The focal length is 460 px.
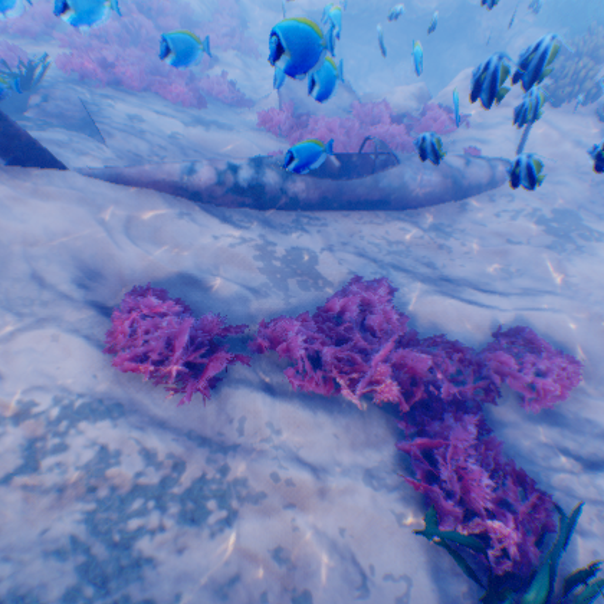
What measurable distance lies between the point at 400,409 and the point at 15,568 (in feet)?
13.3

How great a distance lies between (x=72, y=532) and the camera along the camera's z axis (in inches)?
157

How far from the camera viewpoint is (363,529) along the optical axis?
471cm

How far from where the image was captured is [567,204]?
934 centimetres

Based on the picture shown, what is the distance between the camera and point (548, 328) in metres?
6.99

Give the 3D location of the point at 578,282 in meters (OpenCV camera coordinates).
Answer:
(4.38, -0.31, 7.68)

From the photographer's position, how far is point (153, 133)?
8.76m

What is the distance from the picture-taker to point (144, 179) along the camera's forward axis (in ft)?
23.2

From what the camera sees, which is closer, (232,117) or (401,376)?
(401,376)

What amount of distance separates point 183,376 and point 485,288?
5.04 m

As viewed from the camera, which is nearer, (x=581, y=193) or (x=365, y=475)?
(x=365, y=475)

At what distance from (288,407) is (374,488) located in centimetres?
125

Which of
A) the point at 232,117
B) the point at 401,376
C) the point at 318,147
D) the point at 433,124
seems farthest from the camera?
the point at 232,117

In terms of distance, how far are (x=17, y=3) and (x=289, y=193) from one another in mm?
4752

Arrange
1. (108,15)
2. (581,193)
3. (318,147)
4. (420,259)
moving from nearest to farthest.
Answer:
(318,147)
(108,15)
(420,259)
(581,193)

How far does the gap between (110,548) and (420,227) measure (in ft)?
23.0

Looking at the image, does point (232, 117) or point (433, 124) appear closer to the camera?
point (433, 124)

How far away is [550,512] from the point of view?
496 cm

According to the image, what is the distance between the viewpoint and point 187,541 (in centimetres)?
424

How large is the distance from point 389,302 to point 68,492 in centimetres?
418

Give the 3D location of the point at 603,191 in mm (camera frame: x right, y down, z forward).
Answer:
(6107, -2252, 9868)

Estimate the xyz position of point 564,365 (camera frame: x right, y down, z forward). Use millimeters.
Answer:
(3303, 809, 6110)

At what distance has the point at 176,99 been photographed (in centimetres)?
1088
